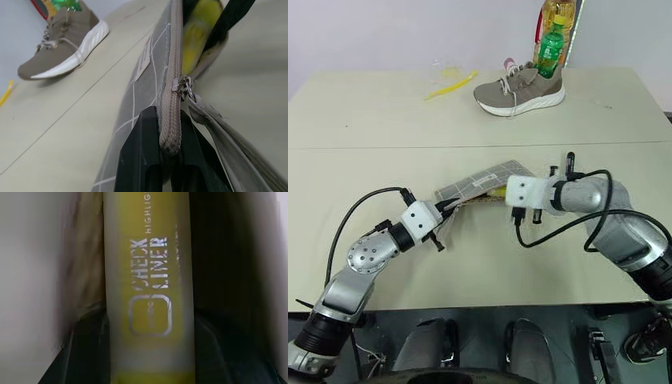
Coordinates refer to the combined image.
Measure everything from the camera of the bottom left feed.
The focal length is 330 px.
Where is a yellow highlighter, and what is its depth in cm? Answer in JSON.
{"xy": [149, 286], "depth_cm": 8.9}
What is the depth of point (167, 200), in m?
0.09
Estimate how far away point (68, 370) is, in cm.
6.8
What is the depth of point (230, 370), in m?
0.06
